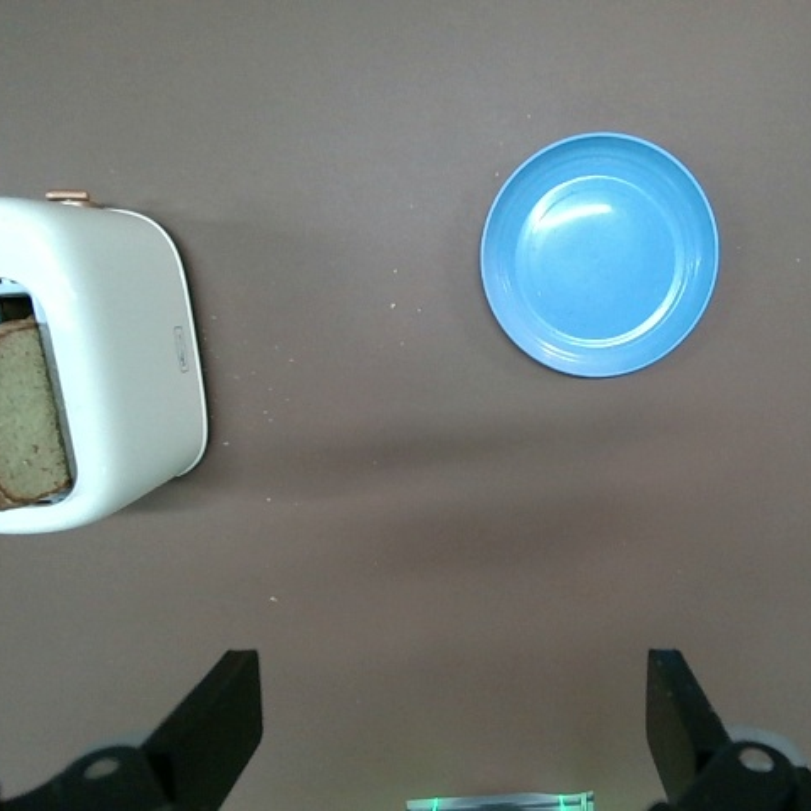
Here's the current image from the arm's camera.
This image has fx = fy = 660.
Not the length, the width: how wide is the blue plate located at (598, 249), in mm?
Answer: 198
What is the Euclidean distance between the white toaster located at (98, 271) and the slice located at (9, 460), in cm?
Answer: 13.7
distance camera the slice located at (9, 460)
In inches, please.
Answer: 15.1
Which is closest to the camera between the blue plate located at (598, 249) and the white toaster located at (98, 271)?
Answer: white toaster
